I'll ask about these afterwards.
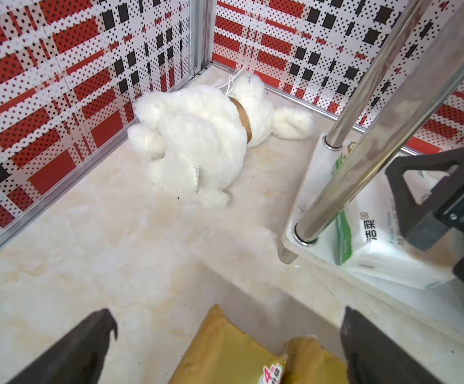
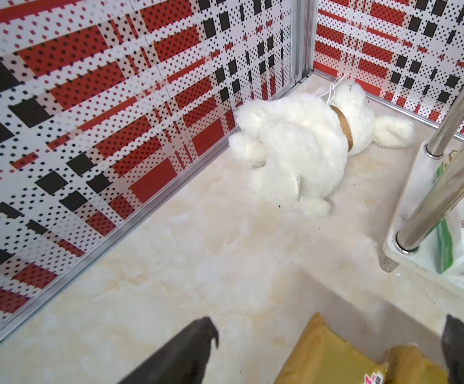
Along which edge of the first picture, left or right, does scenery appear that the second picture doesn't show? Right
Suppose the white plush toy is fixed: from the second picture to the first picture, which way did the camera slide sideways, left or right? Right
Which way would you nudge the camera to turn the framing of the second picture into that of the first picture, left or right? Right
